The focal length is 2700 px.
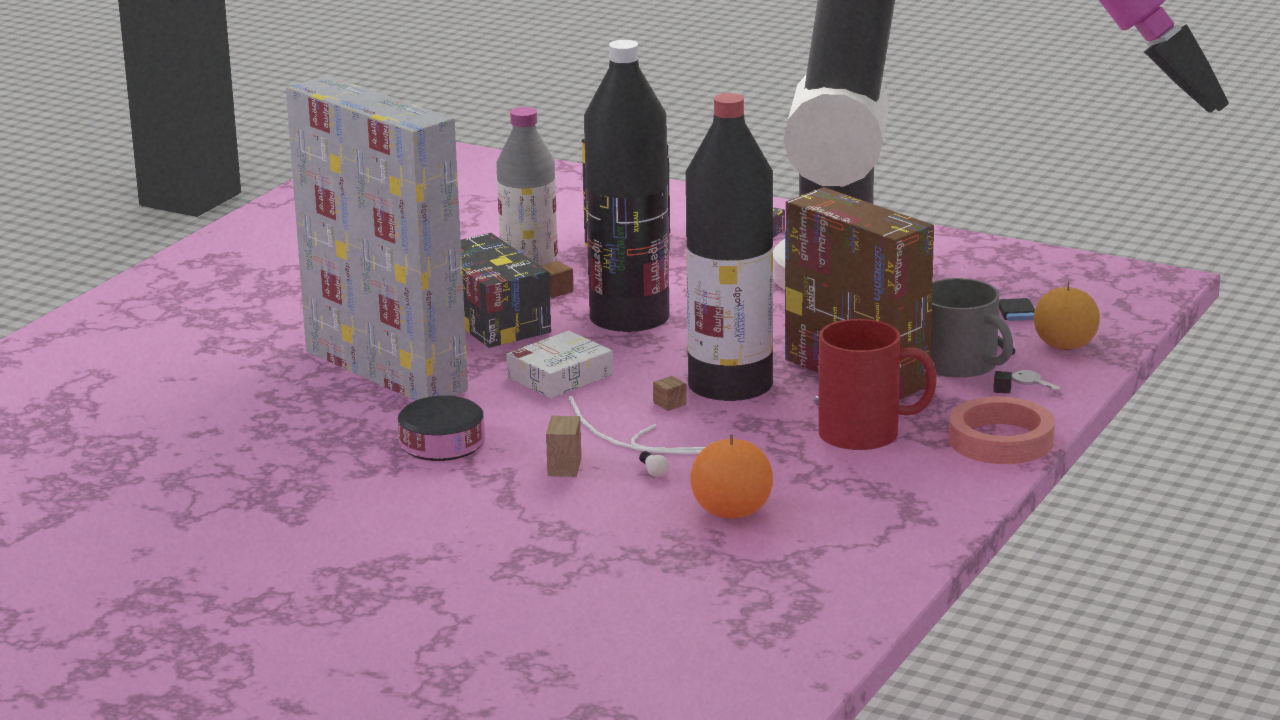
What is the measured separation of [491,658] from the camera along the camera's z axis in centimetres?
230.6

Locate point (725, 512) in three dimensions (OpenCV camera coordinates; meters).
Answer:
(0.079, 0.141, 2.503)

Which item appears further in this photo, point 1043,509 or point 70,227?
point 70,227

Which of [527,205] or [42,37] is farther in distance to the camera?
[42,37]

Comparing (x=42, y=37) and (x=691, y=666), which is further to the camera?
(x=42, y=37)

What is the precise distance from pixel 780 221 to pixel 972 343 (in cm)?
44.6

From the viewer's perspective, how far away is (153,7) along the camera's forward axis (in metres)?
5.36

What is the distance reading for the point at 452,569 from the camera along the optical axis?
2.45 meters

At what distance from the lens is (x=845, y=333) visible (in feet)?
8.80

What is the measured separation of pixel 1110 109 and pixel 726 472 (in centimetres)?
371.4

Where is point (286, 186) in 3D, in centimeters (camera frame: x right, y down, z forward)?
(-43.8, -21.5, 335.1)

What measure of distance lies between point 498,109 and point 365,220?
3375mm

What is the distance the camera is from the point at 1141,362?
283.1 cm

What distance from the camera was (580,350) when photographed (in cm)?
281.4

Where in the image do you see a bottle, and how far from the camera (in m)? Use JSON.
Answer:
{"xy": [626, 198], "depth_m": 2.862}

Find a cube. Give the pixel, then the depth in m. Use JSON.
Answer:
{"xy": [559, 278], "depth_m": 3.010}

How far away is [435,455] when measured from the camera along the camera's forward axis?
8.671 feet

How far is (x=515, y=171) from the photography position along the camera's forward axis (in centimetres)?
299.4

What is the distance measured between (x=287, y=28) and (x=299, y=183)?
3952mm
